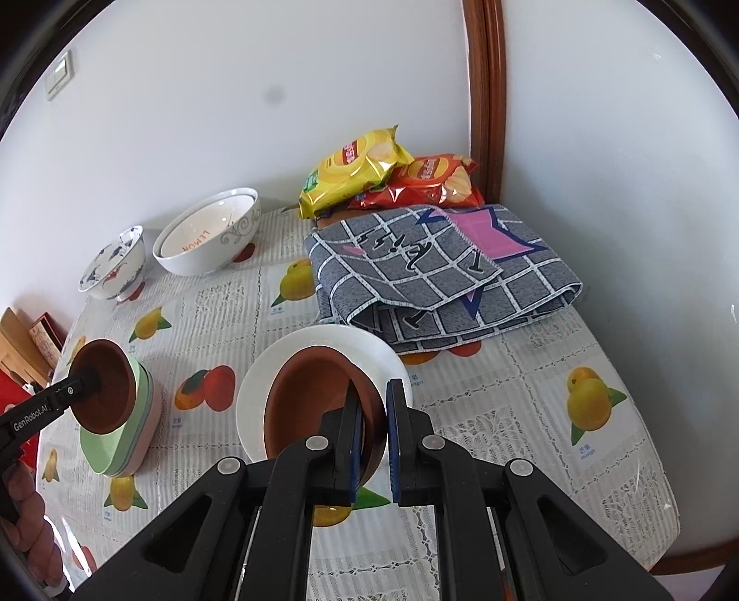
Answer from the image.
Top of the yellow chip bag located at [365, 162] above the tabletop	4.7 inches
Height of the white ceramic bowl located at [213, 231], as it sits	2.7 inches
